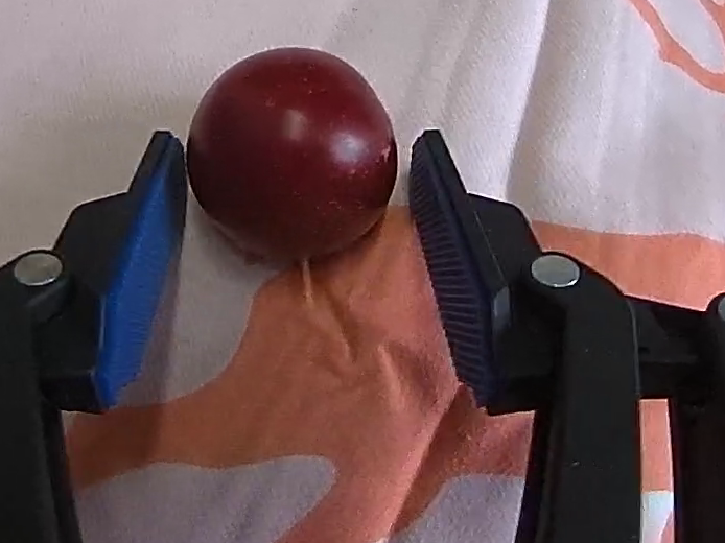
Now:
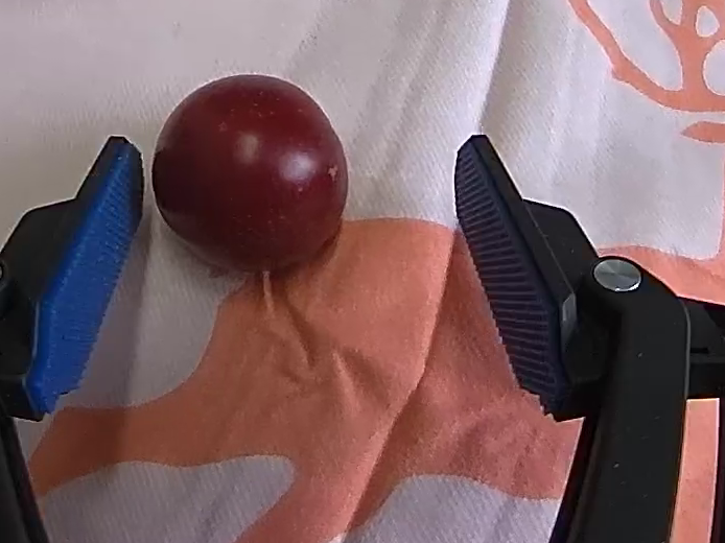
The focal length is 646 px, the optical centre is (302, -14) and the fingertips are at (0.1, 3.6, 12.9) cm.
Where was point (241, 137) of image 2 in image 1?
[288, 115]
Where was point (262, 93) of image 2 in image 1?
[311, 68]
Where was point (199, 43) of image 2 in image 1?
[232, 12]
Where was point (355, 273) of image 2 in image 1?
[401, 261]
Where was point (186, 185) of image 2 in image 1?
[225, 166]
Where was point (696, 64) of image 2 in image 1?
out of view
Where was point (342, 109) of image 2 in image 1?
[386, 86]
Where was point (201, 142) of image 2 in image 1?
[243, 119]
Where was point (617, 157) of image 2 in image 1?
[665, 140]
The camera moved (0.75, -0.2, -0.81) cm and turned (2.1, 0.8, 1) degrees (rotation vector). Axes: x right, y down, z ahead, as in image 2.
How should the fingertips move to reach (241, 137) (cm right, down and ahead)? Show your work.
In image 1: (288, 115)
Lens distortion: small
With the camera's turn undone = (288, 115) rotated by (-2.1, -0.8, -1) degrees = (281, 140)
Disparity in x = 281 - 241 = 40 px
Pixels from centre = 281 - 302 = -21 px
Depth = (focal length * move right - pixels from centre * move ahead) / disparity = (646 * 0.75 - (-21) * (-0.81)) / 40 = (484.5 - 17.01) / 40 = 467.49 / 40 = 11.7 cm
Right of the camera = (x - centre x) * depth / focal length = (241 - 302) * 11.7 / 646 = -1.1 cm
Down from the camera = (y - centre y) * depth / focal length = (137 - (-14)) * 11.7 / 646 = 2.7 cm
Offset = (right, down, depth) - fingertips = (-1.1, 2.7, 11.7) - (0.1, 3.6, 12.9) = (-1.2, -0.9, -1.2) cm
Between the fingers? maybe
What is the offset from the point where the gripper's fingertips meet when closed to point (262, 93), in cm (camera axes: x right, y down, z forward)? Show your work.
In image 1: (311, 68)
Lens distortion: small
With the camera's turn undone = (311, 68) rotated by (-2.1, -0.8, -1) degrees = (304, 92)
Disparity in x = 304 - 262 = 42 px
Pixels from centre = 304 - 302 = 2 px
Depth = (focal length * move right - pixels from centre * move ahead) / disparity = (646 * 0.75 - 2 * (-0.81)) / 42 = (484.5 - (-1.62)) / 42 = 486.12 / 42 = 11.6 cm
Right of the camera = (x - centre x) * depth / focal length = (262 - 302) * 11.6 / 646 = -0.7 cm
Down from the camera = (y - centre y) * depth / focal length = (93 - (-14)) * 11.6 / 646 = 1.9 cm
Offset = (right, down, depth) - fingertips = (-0.7, 1.9, 11.6) - (0.1, 3.6, 12.9) = (-0.8, -1.7, -1.3) cm
Between the fingers? no
